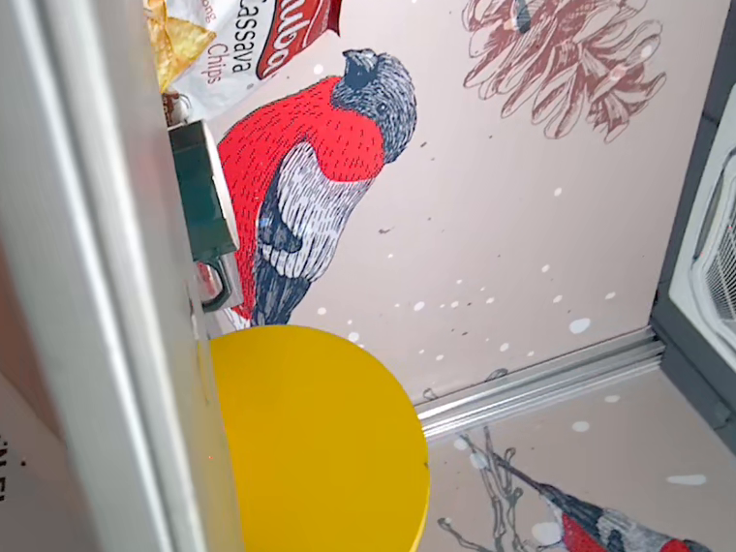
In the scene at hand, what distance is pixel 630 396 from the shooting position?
91.7cm

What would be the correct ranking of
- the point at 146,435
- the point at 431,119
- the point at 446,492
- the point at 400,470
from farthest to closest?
the point at 446,492 → the point at 431,119 → the point at 400,470 → the point at 146,435

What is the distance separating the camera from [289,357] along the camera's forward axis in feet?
1.460

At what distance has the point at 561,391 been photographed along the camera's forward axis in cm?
92.2

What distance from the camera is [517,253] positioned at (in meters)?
0.784

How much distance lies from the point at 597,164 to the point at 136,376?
727mm

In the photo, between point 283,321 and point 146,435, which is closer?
point 146,435

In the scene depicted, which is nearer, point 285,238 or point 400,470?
point 400,470

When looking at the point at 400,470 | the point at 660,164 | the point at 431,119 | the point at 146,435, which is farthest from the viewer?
the point at 660,164

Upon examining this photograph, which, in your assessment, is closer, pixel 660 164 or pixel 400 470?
pixel 400 470

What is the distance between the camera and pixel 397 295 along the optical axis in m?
0.770

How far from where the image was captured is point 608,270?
85.1cm

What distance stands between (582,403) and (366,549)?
0.613m

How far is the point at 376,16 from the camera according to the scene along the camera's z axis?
55.6cm

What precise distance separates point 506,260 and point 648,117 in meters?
0.182

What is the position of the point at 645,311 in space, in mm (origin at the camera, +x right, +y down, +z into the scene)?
(330, 44, 926)

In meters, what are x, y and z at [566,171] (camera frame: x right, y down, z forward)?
(0.187, -0.096, 0.731)

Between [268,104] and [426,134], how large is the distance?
6.16 inches

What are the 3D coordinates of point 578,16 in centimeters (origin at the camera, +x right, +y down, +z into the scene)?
(16.6, -20.3, 62.1)

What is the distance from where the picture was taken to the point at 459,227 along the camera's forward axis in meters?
0.732

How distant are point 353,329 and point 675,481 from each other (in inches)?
15.59

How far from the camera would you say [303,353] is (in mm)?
446

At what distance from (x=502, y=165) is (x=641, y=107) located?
13.1cm
